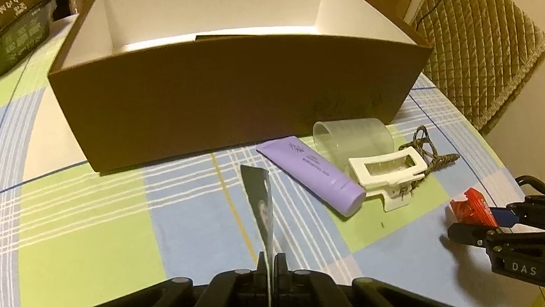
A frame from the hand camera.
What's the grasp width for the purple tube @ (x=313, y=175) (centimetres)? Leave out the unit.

3.3

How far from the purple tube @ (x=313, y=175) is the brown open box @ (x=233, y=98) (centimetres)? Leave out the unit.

9.1

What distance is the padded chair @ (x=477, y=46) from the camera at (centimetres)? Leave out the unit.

57.7

